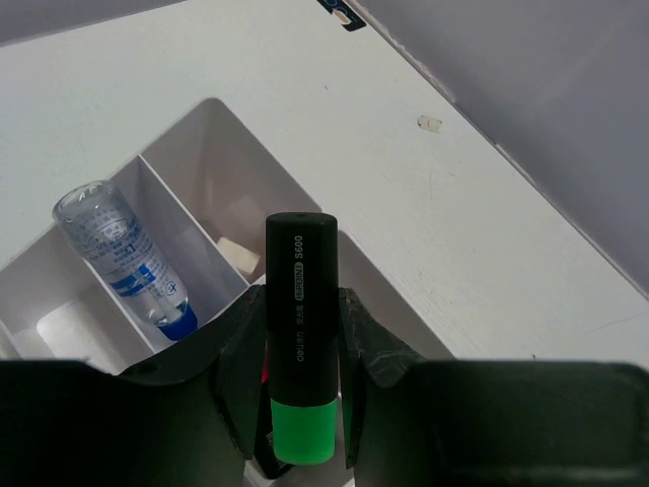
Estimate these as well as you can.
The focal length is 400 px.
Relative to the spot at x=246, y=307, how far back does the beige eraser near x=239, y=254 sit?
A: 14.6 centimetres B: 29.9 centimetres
A
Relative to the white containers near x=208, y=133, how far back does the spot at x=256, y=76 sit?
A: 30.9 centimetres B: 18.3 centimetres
B
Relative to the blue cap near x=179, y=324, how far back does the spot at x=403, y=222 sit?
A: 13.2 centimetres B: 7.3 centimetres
A
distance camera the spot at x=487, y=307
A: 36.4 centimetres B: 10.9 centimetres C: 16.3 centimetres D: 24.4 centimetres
A
